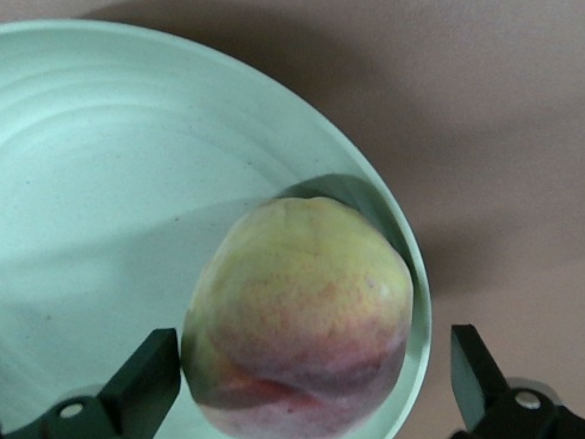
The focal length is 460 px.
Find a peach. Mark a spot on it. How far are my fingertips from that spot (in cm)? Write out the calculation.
Where the fingertips would meet: pixel (315, 335), depth ≈ 16.4 cm
Peach: pixel (299, 321), depth ≈ 12.5 cm
Ahead = object depth - fingertip depth = 12.5 - 16.4 = -3.9 cm
Right of the fingertips ≈ -0.2 cm
Down from the fingertips ≈ -1.8 cm
Straight-line distance = √(ahead² + right² + down²) = √((-3.9)² + (-0.2)² + (-1.8)²) = 4.3 cm
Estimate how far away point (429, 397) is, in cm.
21.4
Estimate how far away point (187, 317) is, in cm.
13.9
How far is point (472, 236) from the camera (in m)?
0.182
